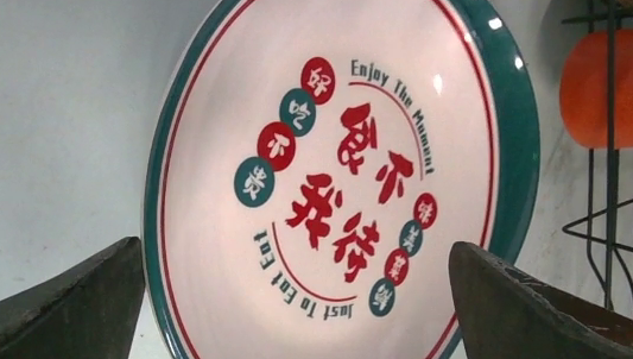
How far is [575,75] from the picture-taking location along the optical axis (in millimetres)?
269

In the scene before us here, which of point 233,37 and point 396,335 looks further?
point 396,335

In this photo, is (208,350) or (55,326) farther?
(208,350)

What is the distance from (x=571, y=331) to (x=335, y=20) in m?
0.17

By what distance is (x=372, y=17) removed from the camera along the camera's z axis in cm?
22.9

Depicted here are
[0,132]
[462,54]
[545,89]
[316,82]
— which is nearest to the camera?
[0,132]

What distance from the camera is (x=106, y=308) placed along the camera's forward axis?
0.11 meters

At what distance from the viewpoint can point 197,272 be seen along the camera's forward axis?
0.20m

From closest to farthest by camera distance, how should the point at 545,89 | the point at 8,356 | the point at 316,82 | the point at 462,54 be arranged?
the point at 8,356, the point at 316,82, the point at 462,54, the point at 545,89

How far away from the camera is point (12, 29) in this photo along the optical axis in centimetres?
18.5

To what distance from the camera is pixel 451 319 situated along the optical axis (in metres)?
0.26

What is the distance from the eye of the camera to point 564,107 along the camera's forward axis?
0.28 metres

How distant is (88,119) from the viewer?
0.20 m

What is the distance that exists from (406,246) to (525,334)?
0.16 m

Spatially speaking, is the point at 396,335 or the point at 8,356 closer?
the point at 8,356

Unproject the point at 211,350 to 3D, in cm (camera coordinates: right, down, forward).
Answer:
(-4.1, 6.6, 19.6)

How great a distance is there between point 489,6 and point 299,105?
10.4 cm

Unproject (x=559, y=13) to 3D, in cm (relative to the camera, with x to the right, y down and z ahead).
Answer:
(14.5, -9.9, 30.8)

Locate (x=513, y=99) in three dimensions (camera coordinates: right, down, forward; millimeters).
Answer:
(101, -41, 264)

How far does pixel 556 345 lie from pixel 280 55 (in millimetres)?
158

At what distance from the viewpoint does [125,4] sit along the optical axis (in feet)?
0.66

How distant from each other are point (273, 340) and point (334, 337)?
0.03 meters

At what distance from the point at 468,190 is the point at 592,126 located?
0.234 ft
